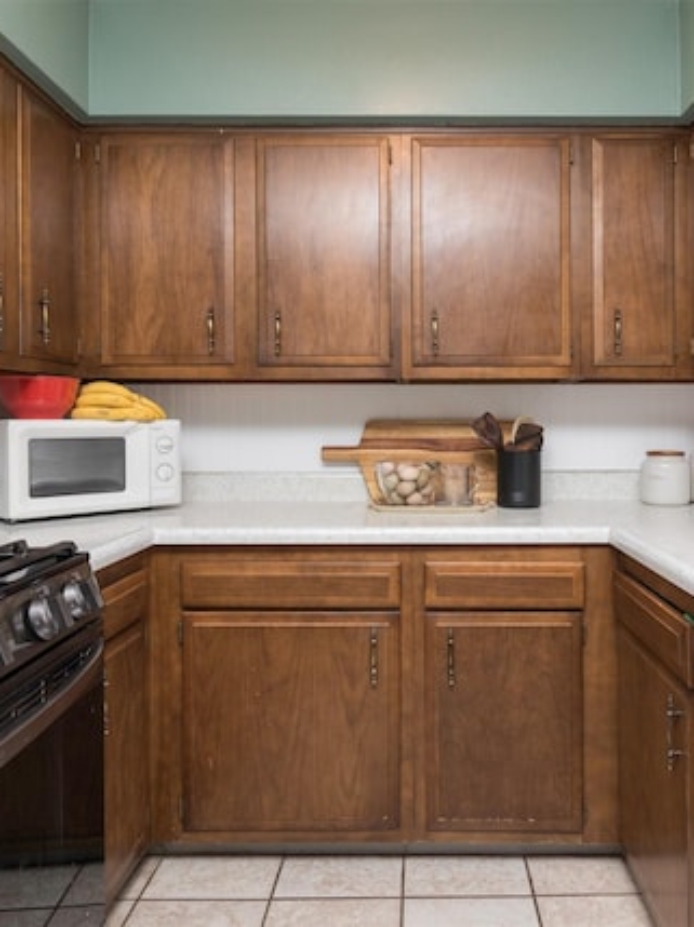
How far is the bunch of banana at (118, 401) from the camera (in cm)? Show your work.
Edge pixels: (70, 412), (167, 417)
Real size ≈ 28.4 cm
Apparent size = sqrt((167 - 70)^2 + (417 - 412)^2) = 97 px
Focal length ≈ 790 px
Distance from the camera = focal length * real size / apparent size = 790 * 28.4 / 97 = 231.3 cm
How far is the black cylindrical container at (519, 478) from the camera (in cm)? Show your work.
Edge pixels: (519, 449), (519, 509)
Real size ≈ 18.9 cm
Apparent size = 509 - 449 = 60 px
Distance from the camera = focal length * real size / apparent size = 790 * 18.9 / 60 = 248.8 cm
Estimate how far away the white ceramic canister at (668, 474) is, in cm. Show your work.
Edge pixels: (665, 450), (665, 506)
Real size ≈ 18.2 cm
Apparent size = 506 - 450 = 56 px
Distance from the camera = focal length * real size / apparent size = 790 * 18.2 / 56 = 256.8 cm
